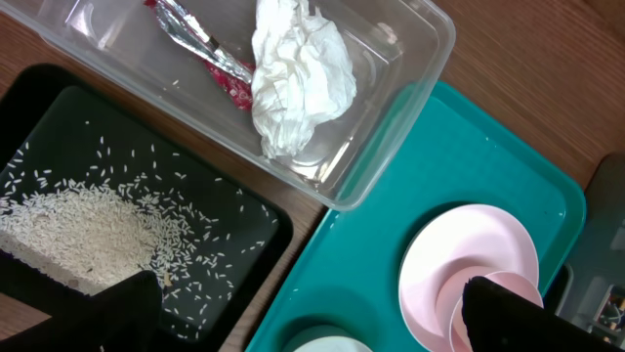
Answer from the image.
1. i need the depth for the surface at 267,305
About 34.9 cm.
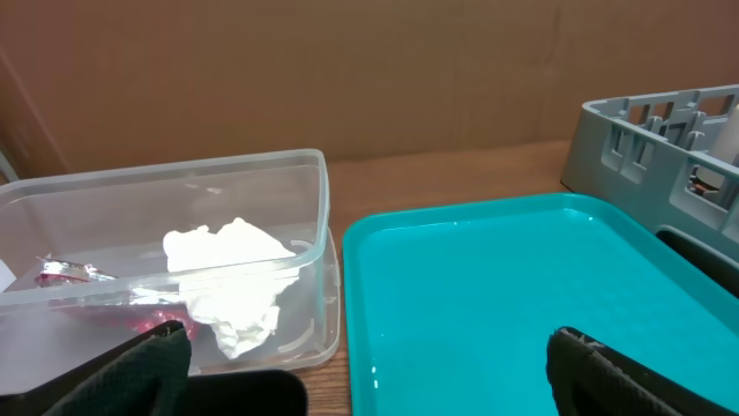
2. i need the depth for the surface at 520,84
About 57.7 cm.
